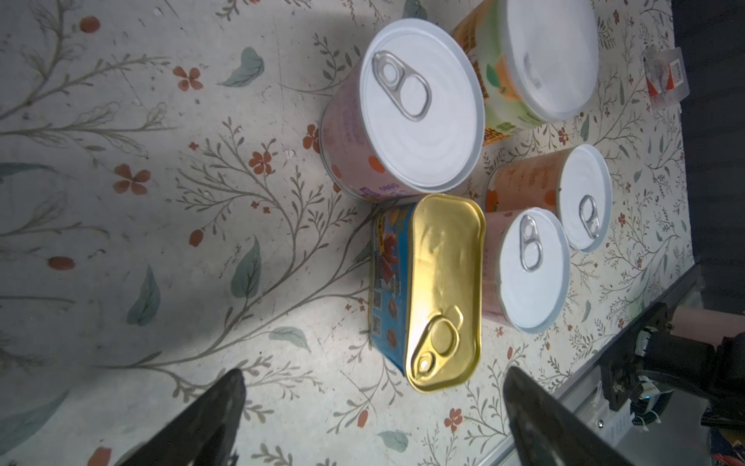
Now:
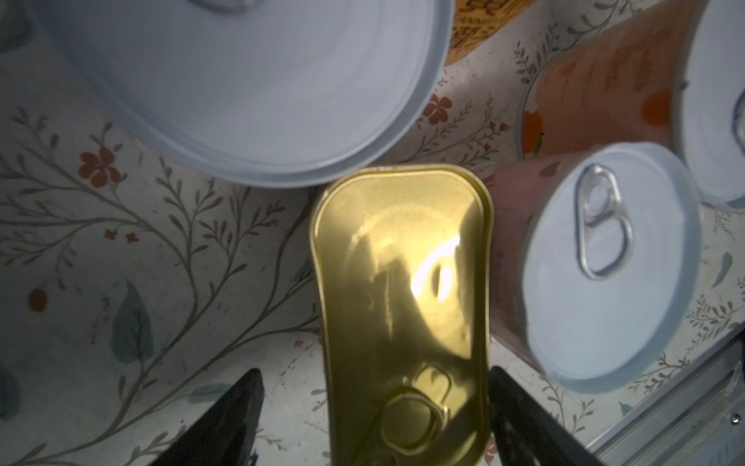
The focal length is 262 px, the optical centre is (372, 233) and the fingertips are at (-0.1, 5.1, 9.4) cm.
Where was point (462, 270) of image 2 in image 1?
[470, 255]
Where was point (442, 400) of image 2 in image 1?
[458, 327]
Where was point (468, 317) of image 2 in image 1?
[471, 281]
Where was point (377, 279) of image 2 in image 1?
[433, 250]
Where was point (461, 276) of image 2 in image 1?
[469, 258]
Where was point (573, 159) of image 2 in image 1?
[518, 210]
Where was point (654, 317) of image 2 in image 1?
[552, 300]
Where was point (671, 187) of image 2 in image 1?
[556, 234]
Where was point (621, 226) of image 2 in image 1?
[538, 247]
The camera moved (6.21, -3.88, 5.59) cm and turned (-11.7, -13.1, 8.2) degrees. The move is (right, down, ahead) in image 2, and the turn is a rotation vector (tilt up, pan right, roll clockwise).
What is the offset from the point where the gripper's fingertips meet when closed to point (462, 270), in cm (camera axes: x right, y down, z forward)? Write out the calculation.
In image 1: (470, 255)
Lens distortion: small
With the camera's turn undone = (470, 255) rotated by (11.7, 13.1, -8.2) degrees = (546, 180)
Disparity in y = 180 − 270 = -90 px
Pixels from centre = 180 − 233 = -53 px
Depth = (focal length × move down − pixels from centre × move ahead) / disparity = (262 × (-3.88) − (-53) × 5.59) / (-90) = (-1016.56 − (-296.27)) / (-90) = -720.29 / (-90) = 8.0 cm
Right of the camera = (x − centre x) × depth / focal length = (462 − 372) × 8.0 / 262 = 2.7 cm
Down from the camera = (y − centre y) × depth / focal length = (270 − 233) × 8.0 / 262 = 1.1 cm
Offset = (right, down, depth) − fingertips = (2.7, 1.1, 8.0) − (-0.1, 5.1, 9.4) = (2.8, -4.0, -1.4) cm
Is that point where the fingertips would close? no
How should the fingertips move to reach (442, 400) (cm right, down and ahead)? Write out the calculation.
In image 1: (458, 327)
Lens distortion: small
With the camera's turn undone = (458, 327) rotated by (11.7, 13.1, -8.2) degrees = (535, 259)
Disparity in y = 259 − 400 = -141 px
Pixels from centre = 259 − 233 = 26 px
Depth = (focal length × move down − pixels from centre × move ahead) / disparity = (262 × (-3.88) − 26 × 5.59) / (-141) = (-1016.56 − 145.34) / (-141) = -1161.9 / (-141) = 8.2 cm
Right of the camera ≈ 2.2 cm
Down from the camera ≈ 4.9 cm
Offset = (right, down, depth) − fingertips = (2.2, 4.9, 8.2) − (-0.1, 5.1, 9.4) = (2.3, -0.2, -1.2) cm
Is that point where the fingertips would close? maybe
